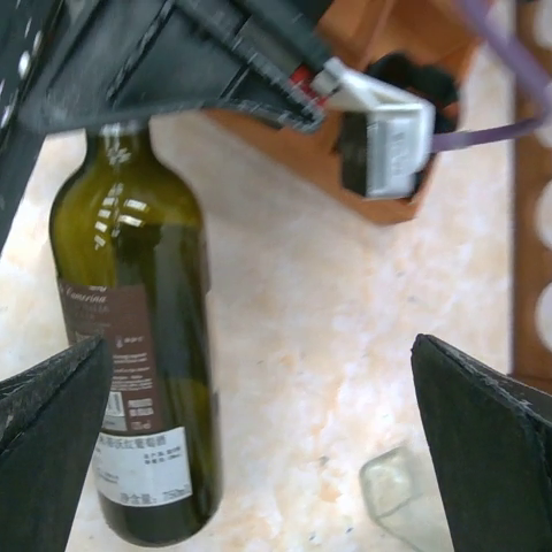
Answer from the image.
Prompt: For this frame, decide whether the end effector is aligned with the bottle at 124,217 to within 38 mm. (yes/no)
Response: no

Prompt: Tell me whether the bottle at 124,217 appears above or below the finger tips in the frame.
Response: The bottle at 124,217 appears above the finger tips in the frame.

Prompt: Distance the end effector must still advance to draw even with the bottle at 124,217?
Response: 87 mm or so.

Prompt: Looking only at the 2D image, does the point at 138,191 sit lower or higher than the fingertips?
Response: The point at 138,191 is higher in the 2D image.

